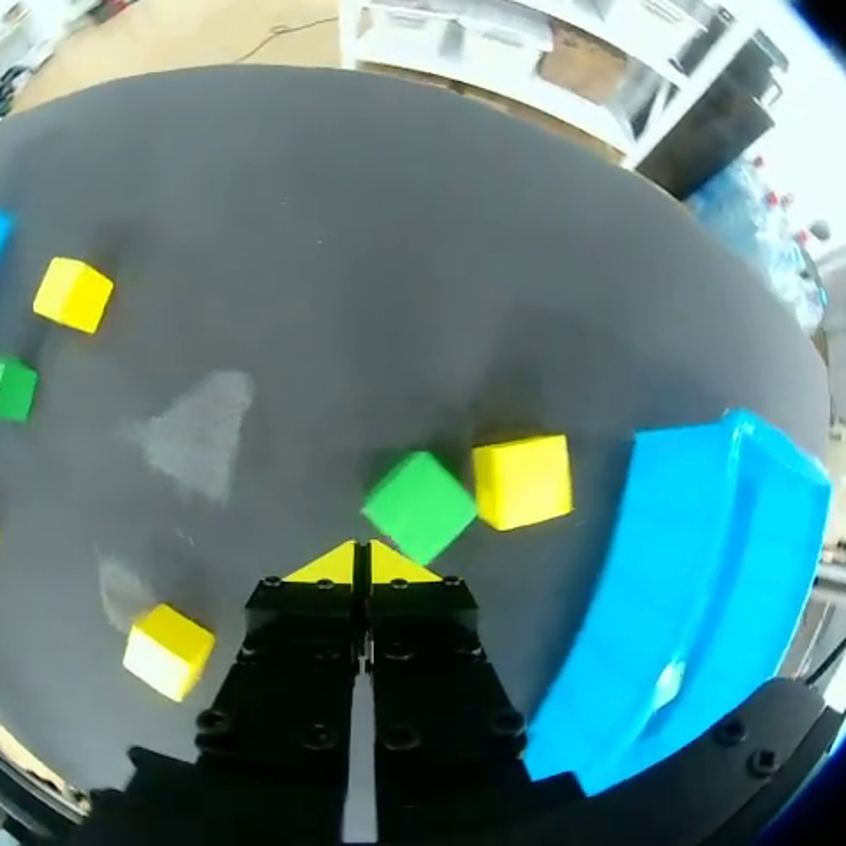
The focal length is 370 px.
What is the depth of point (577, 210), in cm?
16.2
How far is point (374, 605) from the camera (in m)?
0.075
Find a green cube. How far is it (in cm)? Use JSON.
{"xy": [418, 506], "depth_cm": 12.0}
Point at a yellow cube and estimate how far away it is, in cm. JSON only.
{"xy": [524, 480], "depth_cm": 12.0}
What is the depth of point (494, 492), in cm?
12.5
